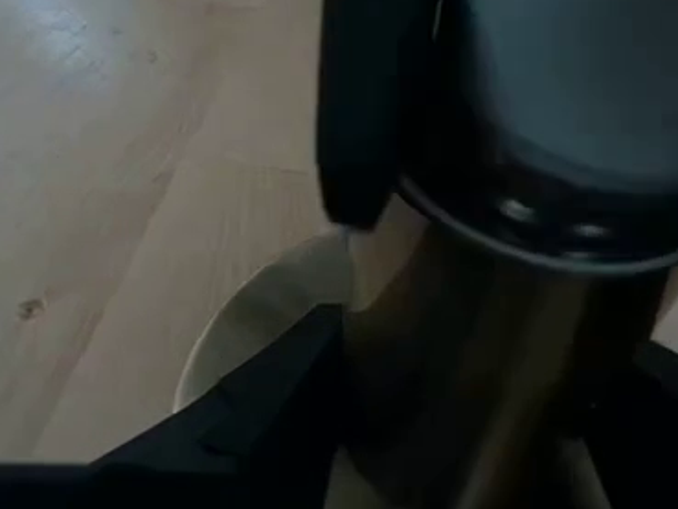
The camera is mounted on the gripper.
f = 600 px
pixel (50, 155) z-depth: 0.17 m
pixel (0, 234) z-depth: 0.15 m
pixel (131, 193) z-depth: 0.16 m
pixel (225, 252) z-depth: 0.15 m
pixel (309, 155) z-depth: 0.18 m
